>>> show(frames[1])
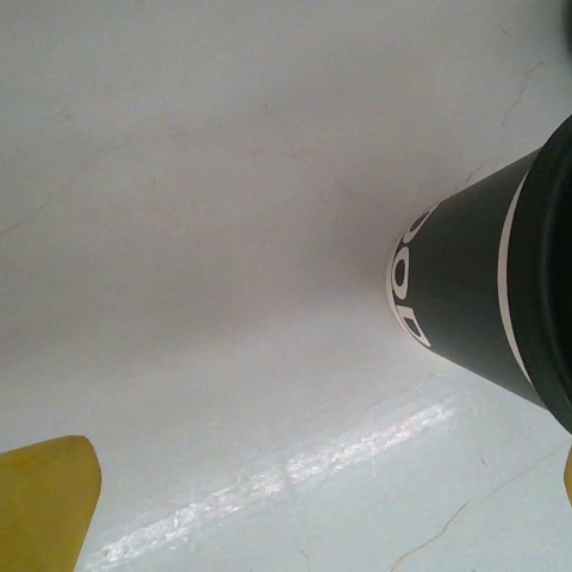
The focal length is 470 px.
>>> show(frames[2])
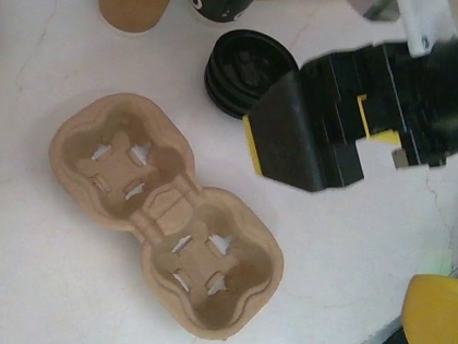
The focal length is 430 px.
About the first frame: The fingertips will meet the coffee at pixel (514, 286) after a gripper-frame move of 0.04m to the right, 0.03m up and 0.01m forward.
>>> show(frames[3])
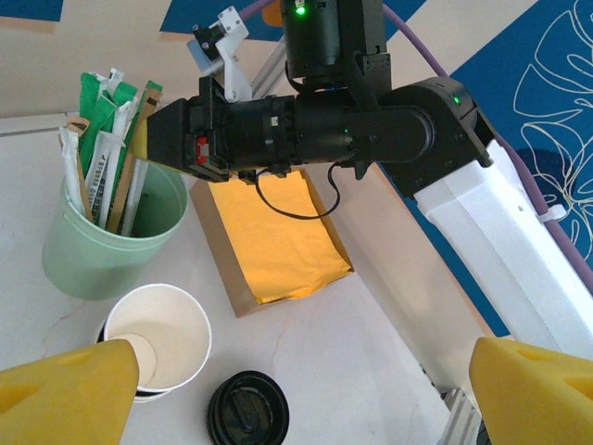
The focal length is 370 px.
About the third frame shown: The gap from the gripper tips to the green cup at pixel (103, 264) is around 0.30m.
